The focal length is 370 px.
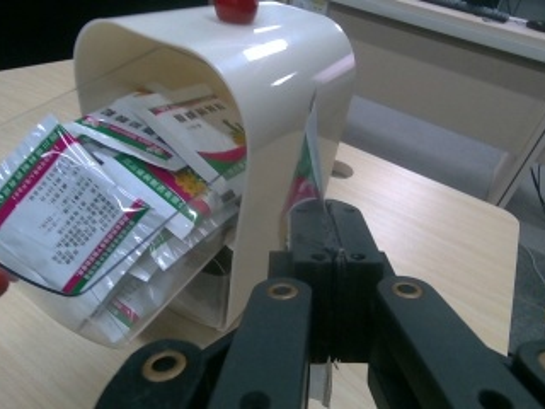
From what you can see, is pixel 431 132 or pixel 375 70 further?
pixel 431 132

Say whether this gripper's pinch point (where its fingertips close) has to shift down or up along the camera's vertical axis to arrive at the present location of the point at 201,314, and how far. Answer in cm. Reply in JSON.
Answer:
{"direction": "down", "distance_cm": 7.2}

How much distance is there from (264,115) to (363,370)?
212 mm

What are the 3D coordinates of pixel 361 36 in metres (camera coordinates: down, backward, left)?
(-0.696, -1.517, -0.373)

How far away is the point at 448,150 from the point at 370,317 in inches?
91.76

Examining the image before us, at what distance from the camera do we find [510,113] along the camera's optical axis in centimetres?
137.4

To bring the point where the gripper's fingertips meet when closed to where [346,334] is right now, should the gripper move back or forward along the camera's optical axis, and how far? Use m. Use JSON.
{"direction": "back", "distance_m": 0.031}

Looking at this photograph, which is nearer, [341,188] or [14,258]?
[14,258]

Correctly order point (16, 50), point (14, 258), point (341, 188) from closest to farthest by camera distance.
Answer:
point (14, 258)
point (341, 188)
point (16, 50)

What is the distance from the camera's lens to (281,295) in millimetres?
71

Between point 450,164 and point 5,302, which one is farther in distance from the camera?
point 450,164

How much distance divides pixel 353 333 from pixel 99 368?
24.0 cm

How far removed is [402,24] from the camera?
1414mm

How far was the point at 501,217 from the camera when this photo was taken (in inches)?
19.23

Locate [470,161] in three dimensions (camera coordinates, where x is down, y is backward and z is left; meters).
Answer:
(-0.250, -2.079, -1.144)

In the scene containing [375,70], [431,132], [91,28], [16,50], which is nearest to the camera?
[91,28]

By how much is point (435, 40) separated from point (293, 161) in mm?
1428

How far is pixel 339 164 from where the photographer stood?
1.732 feet

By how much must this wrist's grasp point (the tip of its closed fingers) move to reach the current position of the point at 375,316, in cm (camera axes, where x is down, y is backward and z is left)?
(1.4, 3.7, -0.8)

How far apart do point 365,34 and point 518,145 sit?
0.755 metres

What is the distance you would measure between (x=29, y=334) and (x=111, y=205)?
16.6cm

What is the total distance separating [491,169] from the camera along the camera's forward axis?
2.038 metres

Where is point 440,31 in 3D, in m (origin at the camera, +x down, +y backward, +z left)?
(-0.644, -1.346, -0.625)

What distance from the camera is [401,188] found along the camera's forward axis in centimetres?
50.4

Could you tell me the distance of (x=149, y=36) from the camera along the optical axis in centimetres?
18.0

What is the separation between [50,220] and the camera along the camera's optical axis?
17.9 cm

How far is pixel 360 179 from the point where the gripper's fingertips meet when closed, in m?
0.410
